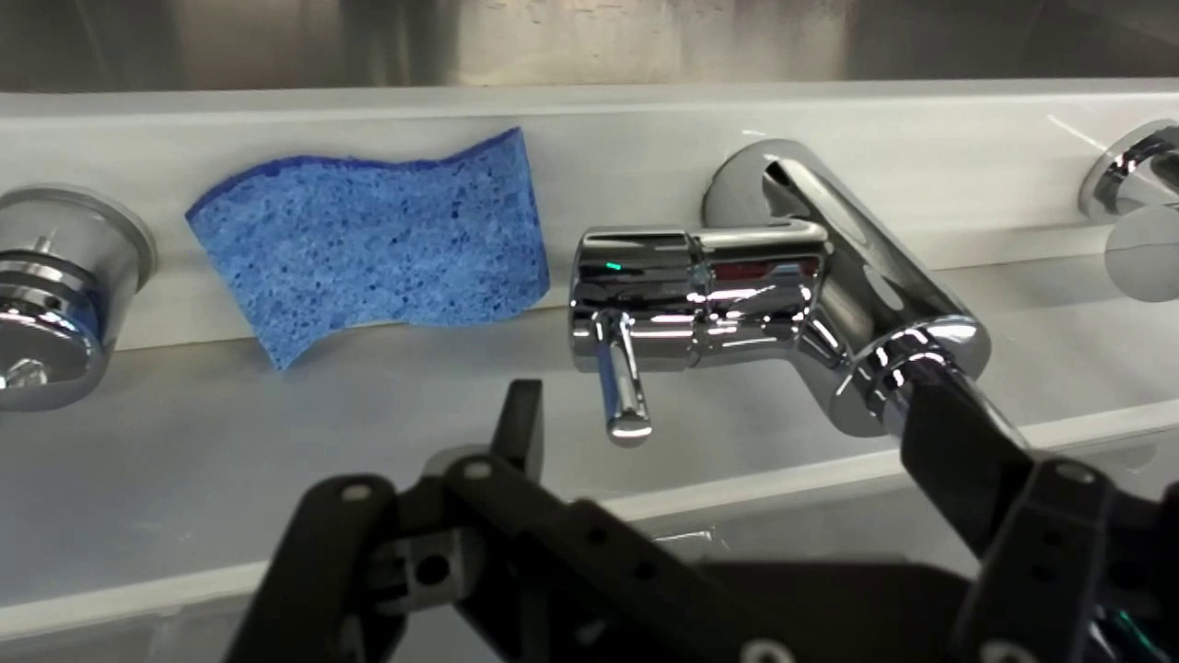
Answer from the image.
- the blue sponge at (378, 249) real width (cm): 6.0
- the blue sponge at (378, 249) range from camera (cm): 23.4
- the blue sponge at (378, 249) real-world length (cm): 10.4
